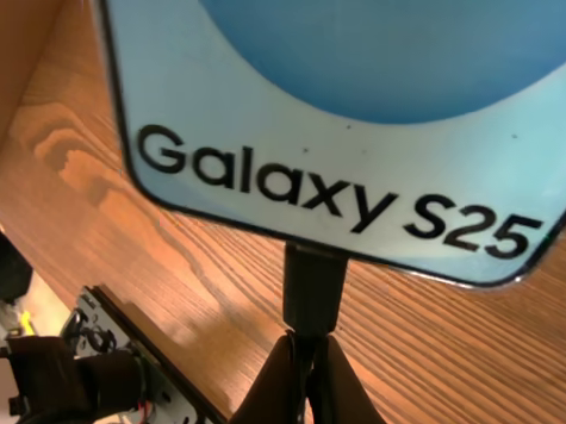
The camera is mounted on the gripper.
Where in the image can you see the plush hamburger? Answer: Not in this picture
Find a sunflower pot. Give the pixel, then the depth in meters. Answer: Not in this picture
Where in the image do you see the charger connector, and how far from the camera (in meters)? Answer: (x=312, y=290), 0.082 m
